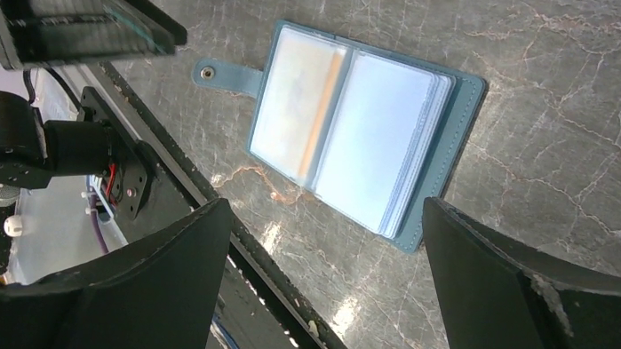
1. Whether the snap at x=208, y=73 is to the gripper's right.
no
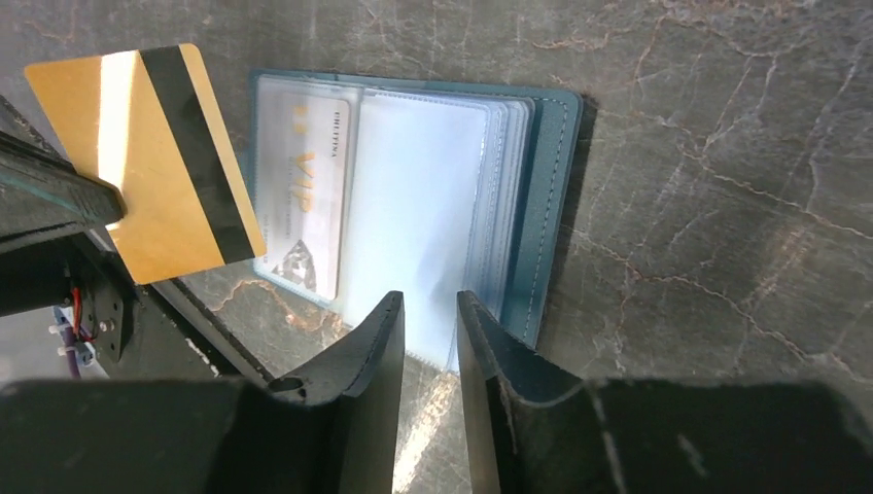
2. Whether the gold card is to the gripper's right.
no
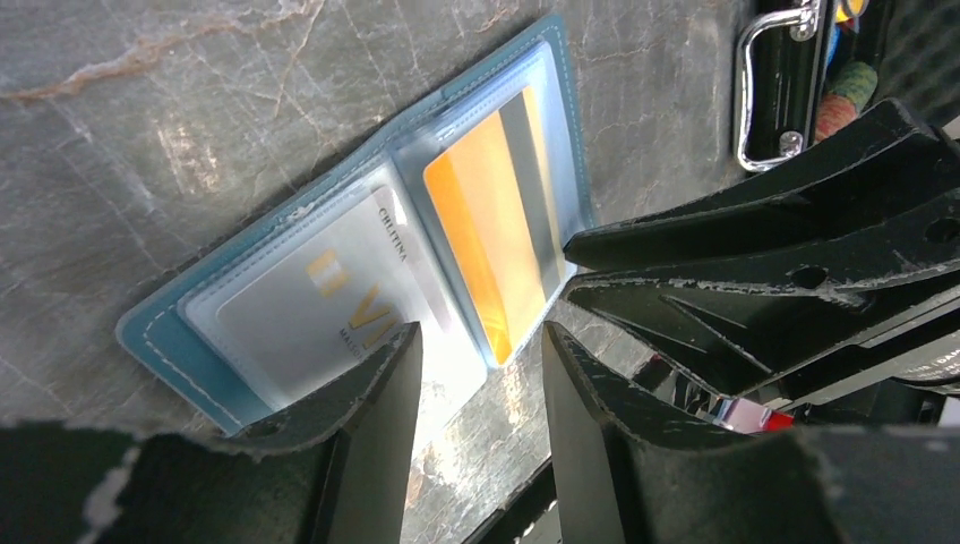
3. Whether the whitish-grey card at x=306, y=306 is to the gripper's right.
no
